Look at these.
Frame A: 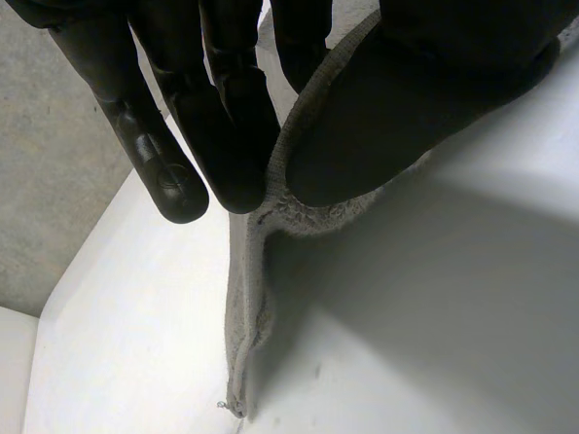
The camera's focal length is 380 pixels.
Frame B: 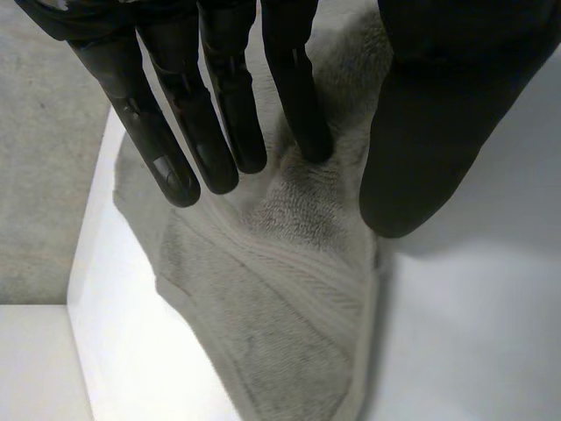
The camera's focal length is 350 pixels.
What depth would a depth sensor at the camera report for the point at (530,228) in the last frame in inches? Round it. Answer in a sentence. From where the picture was taken, the point at (530,228) in the last frame is about 4 inches away.
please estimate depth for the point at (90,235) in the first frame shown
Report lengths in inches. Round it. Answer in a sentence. The distance from the camera to the point at (90,235) in the first frame shown is 25 inches.
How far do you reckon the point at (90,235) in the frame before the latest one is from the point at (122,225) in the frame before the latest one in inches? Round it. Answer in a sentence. Taking depth into account, the point at (90,235) in the frame before the latest one and the point at (122,225) in the frame before the latest one are 7 inches apart.
